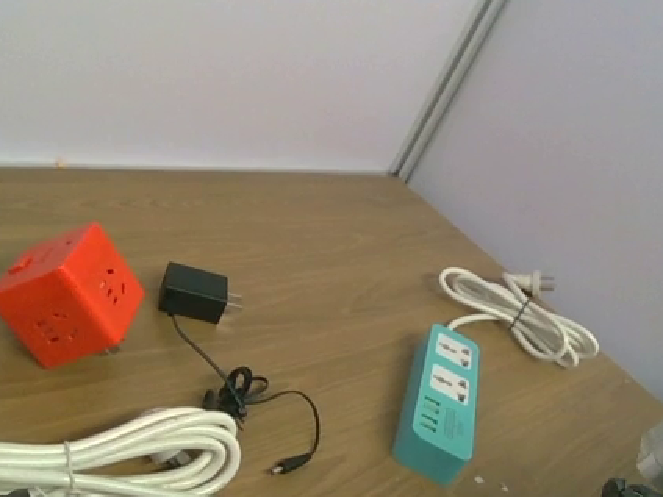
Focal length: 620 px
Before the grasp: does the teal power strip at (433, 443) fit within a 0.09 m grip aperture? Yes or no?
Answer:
yes
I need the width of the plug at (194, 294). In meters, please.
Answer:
About 0.038 m, judging by the image.
